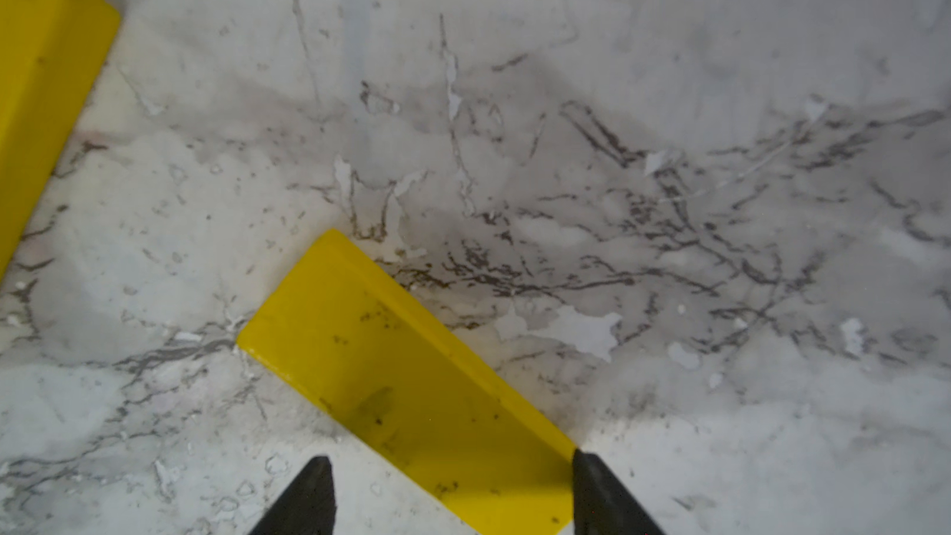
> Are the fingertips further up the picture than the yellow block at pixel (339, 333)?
no
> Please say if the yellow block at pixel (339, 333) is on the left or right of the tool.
left
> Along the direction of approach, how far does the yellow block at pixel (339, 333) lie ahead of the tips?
~7 mm
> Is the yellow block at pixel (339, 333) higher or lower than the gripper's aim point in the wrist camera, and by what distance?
up: 36 mm
